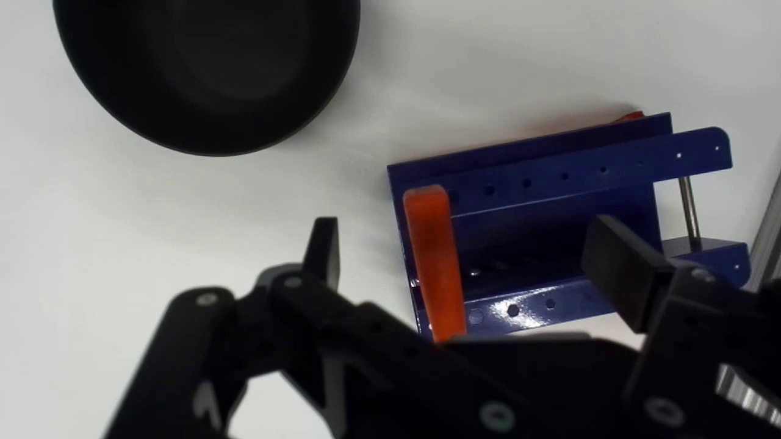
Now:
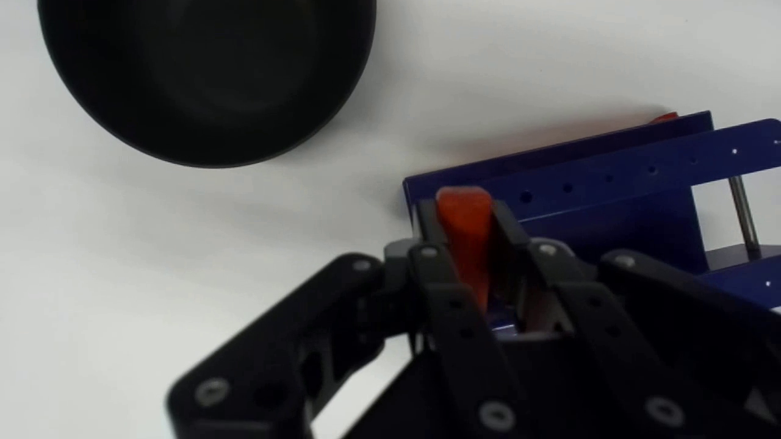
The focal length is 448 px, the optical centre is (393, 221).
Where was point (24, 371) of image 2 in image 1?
[43, 332]
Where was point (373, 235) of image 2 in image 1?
[357, 215]
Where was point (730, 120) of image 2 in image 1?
[690, 119]
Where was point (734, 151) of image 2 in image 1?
[679, 155]
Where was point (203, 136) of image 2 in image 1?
[201, 124]
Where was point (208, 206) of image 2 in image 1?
[207, 188]
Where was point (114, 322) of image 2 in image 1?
[122, 292]
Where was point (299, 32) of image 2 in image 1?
[291, 25]
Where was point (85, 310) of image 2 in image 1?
[96, 280]
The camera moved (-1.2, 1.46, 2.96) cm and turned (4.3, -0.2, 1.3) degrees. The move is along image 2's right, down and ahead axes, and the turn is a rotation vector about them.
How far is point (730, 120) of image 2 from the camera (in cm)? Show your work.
Match in image 1: (690, 119)
Lens distortion: small
With the camera's turn undone = (690, 119) rotated by (-4.3, 0.2, -1.3) degrees = (686, 147)
Disparity in x = 686 - 730 = -44 px
Pixels from centre = 686 - 393 = 293 px
Depth = (focal length · move right - pixels from centre · move ahead) / disparity = (448 · (-1.2) - 293 · 2.96) / (-44) = (-537.6 - 867.28) / (-44) = -1404.88 / (-44) = 31.9 cm
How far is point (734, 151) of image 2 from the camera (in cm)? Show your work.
Match in image 1: (679, 155)
Lens distortion: small
With the camera's turn undone = (679, 155) rotated by (-4.3, 0.2, -1.3) degrees = (678, 183)
Disparity in x = 678 - 734 = -56 px
Pixels from centre = 678 - 393 = 285 px
Depth = (focal length · move right - pixels from centre · move ahead) / disparity = (448 · (-1.2) - 285 · 2.96) / (-56) = (-537.6 - 843.6) / (-56) = -1381.2 / (-56) = 24.7 cm
